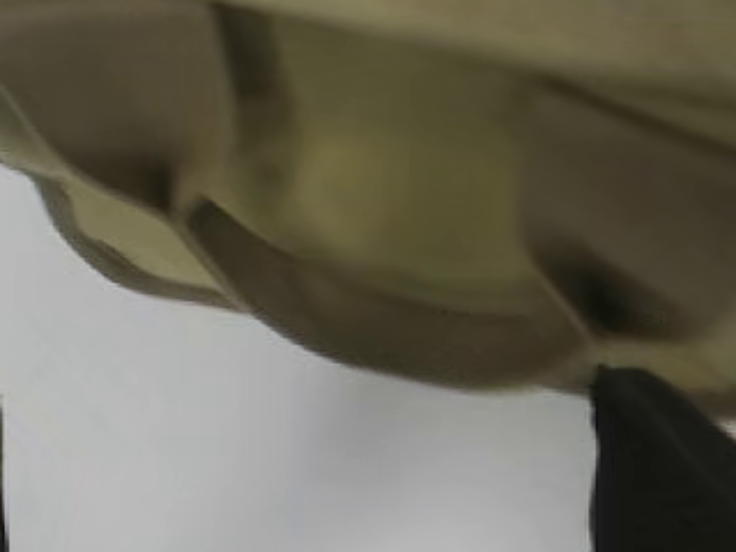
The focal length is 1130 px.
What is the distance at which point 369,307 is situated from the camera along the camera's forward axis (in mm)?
317

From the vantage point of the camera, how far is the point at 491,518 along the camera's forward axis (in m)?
0.407

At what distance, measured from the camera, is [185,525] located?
42.0 centimetres

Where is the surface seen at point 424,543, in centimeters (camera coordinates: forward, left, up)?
(40.9, -2.0, -9.5)

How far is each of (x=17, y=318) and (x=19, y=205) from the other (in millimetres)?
44

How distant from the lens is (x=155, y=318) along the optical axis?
42.8 cm

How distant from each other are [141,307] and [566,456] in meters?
0.167

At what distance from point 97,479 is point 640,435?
0.351 meters

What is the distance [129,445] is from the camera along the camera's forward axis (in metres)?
0.425

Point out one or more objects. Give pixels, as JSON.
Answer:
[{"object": "bag", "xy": [442, 162]}]

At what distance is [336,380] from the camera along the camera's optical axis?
1.373 ft

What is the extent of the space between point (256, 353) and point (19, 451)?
100mm

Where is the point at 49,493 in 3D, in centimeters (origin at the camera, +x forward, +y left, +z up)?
(42.7, 12.1, -8.2)

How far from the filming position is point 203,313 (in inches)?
16.78

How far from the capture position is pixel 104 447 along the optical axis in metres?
0.426
